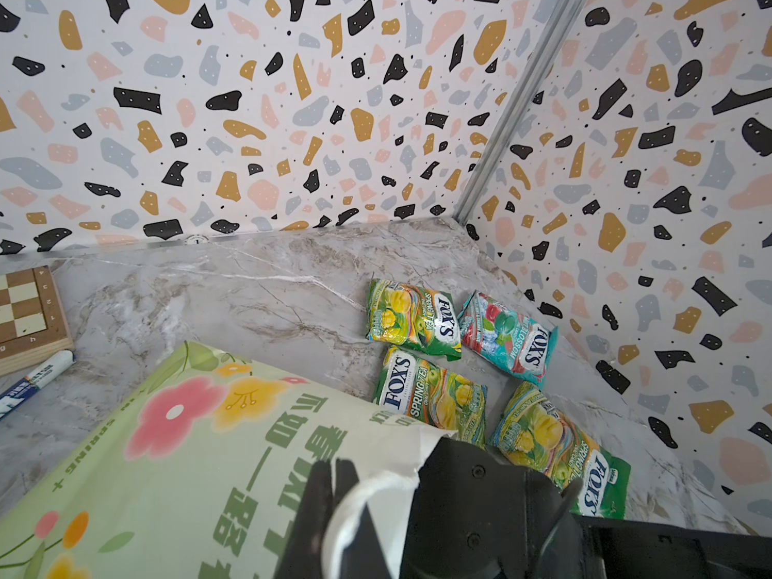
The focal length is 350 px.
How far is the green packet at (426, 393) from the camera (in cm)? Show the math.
Physical span ≈ 15.0 cm
Endpoints: (380, 373), (484, 418)
Apparent span = √((484 - 380)² + (418 - 373)²) = 113 px
Distance from the camera = focal length × physical span / apparent span = 350 × 15.0 / 113 = 46.5 cm
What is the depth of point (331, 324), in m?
0.526
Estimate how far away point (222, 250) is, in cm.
57.7
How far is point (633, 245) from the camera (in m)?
0.578
